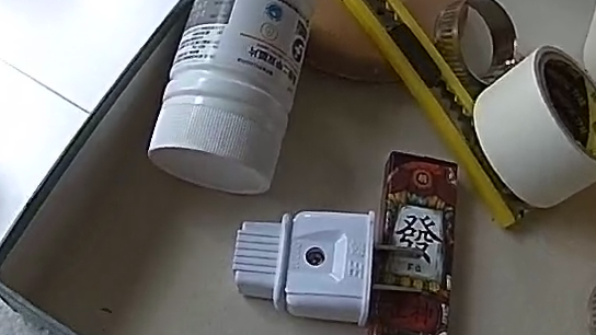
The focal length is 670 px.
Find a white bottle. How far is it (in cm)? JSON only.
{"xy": [237, 70], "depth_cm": 19.2}
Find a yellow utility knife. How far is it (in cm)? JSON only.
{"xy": [417, 79], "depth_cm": 22.1}
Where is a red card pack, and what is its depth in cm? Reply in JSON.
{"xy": [414, 272], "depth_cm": 20.1}
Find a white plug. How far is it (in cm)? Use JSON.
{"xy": [308, 263], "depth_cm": 19.5}
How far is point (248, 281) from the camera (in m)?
0.196
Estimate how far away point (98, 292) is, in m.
0.207
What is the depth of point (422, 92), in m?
0.220
